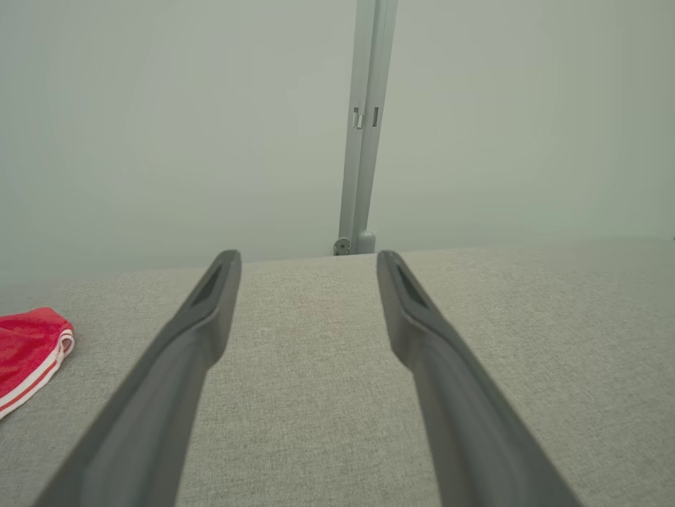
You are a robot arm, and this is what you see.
1. which is deeper the spot at pixel <650, 311> or the spot at pixel <19, 201>
Answer in a sentence.
Between the spot at pixel <650, 311> and the spot at pixel <19, 201>, the greater distance from the camera belongs to the spot at pixel <19, 201>.
2. Tell me the distance from the viewpoint to the grey metal post @ <365, 141>. Answer in a sentence.
The image puts the grey metal post @ <365, 141> at a depth of 66.0 centimetres.
3. is the spot at pixel <10, 217> further away than 100 centimetres from cam
Yes or no?
no
4. Of the two, the spot at pixel <330, 252> and the spot at pixel <433, 50>, which is closest to the camera? Answer in a sentence.
For the spot at pixel <330, 252> versus the spot at pixel <433, 50>, closer to the camera is the spot at pixel <433, 50>.
